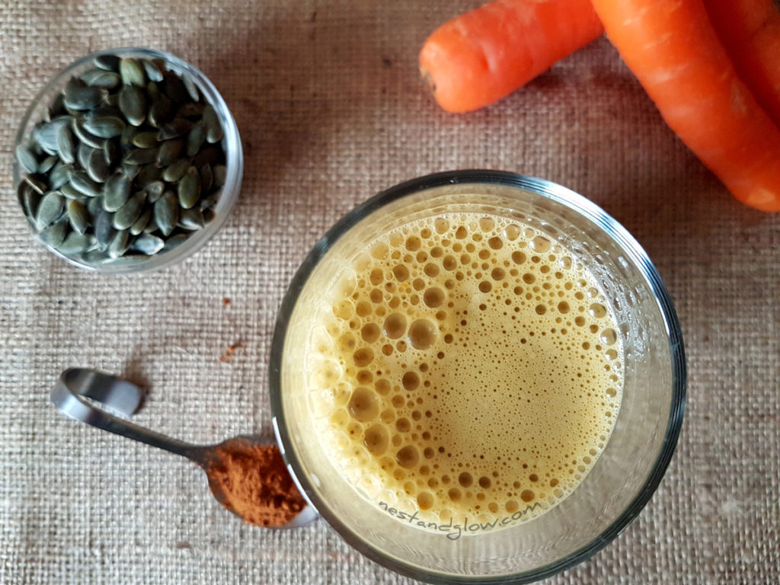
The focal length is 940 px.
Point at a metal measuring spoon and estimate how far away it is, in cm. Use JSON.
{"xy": [124, 402], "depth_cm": 26.9}
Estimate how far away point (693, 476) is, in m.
0.264
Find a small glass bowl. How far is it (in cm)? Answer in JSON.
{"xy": [225, 142], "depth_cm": 26.3}
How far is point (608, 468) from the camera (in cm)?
23.7
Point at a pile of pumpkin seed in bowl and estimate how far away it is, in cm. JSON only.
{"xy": [123, 162], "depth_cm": 25.7}
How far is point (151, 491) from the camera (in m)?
0.271
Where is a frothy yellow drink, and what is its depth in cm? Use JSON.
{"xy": [462, 369], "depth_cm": 23.3}
